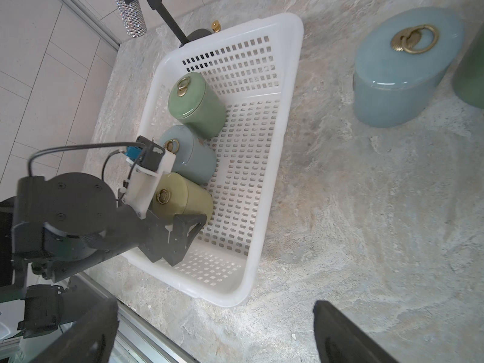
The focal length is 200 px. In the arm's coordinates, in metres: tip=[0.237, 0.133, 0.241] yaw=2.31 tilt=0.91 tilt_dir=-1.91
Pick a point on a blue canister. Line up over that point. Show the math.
Blue canister: pixel (405, 55)
Going straight down, the gripper lands at: (303, 275)
Error right in the picture ≈ 0.132 m
Error up in the picture ≈ 0.197 m
Picture right, in the arm's axes = (cos(yaw), sin(yaw)) = (cos(2.31), sin(2.31)) = (-0.674, 0.739)
Picture up, in the arm's axes = (-sin(yaw), cos(yaw)) = (-0.739, -0.674)
Move = error right × picture right + error up × picture up = 0.132 × (-0.674, 0.739) + 0.197 × (-0.739, -0.674) = (-0.235, -0.035) m
Goal = tip + move = (0.237, 0.133) + (-0.235, -0.035) = (0.002, 0.098) m
Length of the move = √((-0.235)² + (-0.035)²) = 0.238 m
Lined up already (within 0.02 m)? 0.238 ≥ 0.02, so no
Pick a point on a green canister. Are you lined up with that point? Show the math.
Green canister: pixel (195, 105)
Going straight down, the gripper lands at: (303, 275)
Error right in the picture ≈ -0.122 m
Error up in the picture ≈ 0.245 m
Picture right, in the arm's axes = (cos(yaw), sin(yaw)) = (cos(2.31), sin(2.31)) = (-0.674, 0.739)
Picture up, in the arm's axes = (-sin(yaw), cos(yaw)) = (-0.739, -0.674)
Move = error right × picture right + error up × picture up = -0.122 × (-0.674, 0.739) + 0.245 × (-0.739, -0.674) = (-0.099, -0.255) m
Goal = tip + move = (0.237, 0.133) + (-0.099, -0.255) = (0.138, -0.122) m
Length of the move = √((-0.099)² + (-0.255)²) = 0.274 m
Lined up (within 0.02 m)? 0.274 ≥ 0.02, so no
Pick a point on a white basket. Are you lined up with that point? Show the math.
White basket: pixel (246, 58)
Going straight down, the gripper lands at: (303, 275)
Error right in the picture ≈ -0.036 m
Error up in the picture ≈ 0.303 m
Picture right, in the arm's axes = (cos(yaw), sin(yaw)) = (cos(2.31), sin(2.31)) = (-0.674, 0.739)
Picture up, in the arm's axes = (-sin(yaw), cos(yaw)) = (-0.739, -0.674)
Move = error right × picture right + error up × picture up = -0.036 × (-0.674, 0.739) + 0.303 × (-0.739, -0.674) = (-0.200, -0.231) m
Goal = tip + move = (0.237, 0.133) + (-0.200, -0.231) = (0.037, -0.098) m
Length of the move = √((-0.200)² + (-0.231)²) = 0.306 m
Lined up (within 0.02 m)? 0.306 ≥ 0.02, so no
